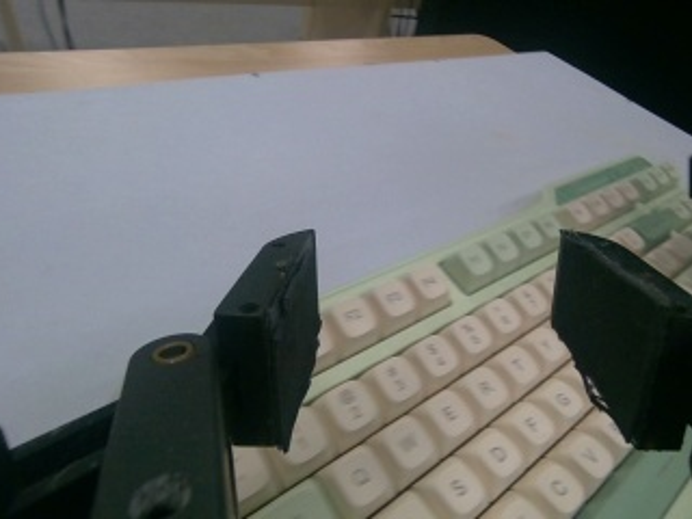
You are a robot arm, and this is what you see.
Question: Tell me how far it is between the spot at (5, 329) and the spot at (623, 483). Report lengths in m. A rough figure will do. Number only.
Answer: 0.22

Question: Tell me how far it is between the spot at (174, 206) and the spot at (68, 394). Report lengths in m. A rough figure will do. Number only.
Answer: 0.11

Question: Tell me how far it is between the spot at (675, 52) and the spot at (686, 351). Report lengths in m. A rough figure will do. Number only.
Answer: 0.91

